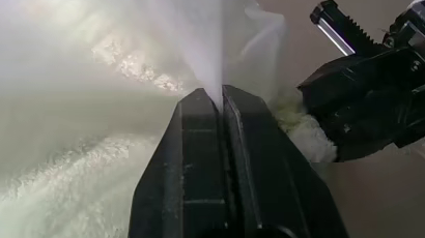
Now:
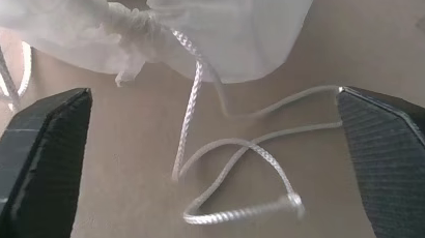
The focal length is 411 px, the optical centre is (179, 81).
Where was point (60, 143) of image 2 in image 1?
on the gripper
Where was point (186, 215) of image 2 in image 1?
out of view
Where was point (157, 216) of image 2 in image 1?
out of view
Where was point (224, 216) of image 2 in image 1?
out of view
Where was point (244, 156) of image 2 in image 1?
out of view
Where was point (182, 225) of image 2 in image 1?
out of view
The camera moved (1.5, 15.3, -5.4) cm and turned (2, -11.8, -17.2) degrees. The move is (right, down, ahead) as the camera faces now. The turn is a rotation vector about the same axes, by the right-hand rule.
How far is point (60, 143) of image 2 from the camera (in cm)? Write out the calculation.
In image 1: it moves with the camera, so can't triangulate
Depth ≈ 7.7 cm
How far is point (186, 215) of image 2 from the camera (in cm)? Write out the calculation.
In image 1: out of view, so can't triangulate
Depth ≈ 16.6 cm
